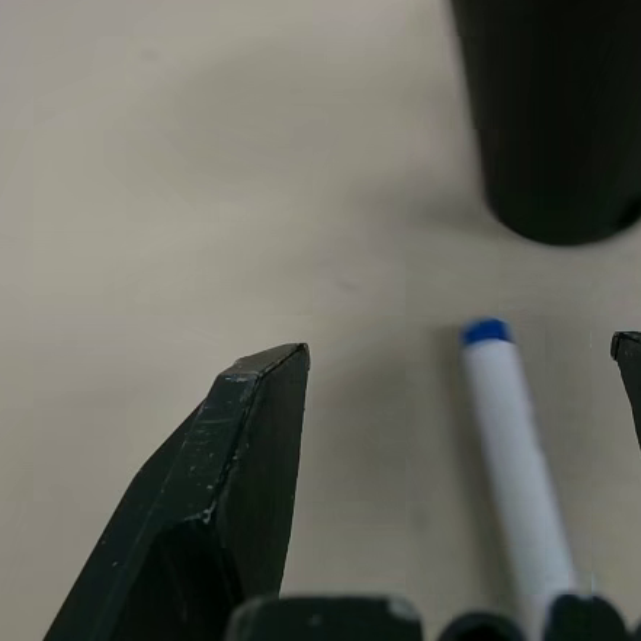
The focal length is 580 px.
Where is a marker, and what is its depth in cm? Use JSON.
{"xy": [518, 455], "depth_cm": 13.4}
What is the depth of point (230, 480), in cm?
6.3
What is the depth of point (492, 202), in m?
0.181
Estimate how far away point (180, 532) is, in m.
0.059
